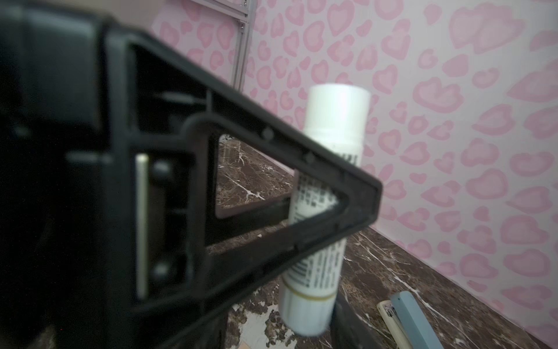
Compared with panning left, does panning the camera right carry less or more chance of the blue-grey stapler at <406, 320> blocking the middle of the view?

more

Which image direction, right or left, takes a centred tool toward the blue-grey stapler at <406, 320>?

right

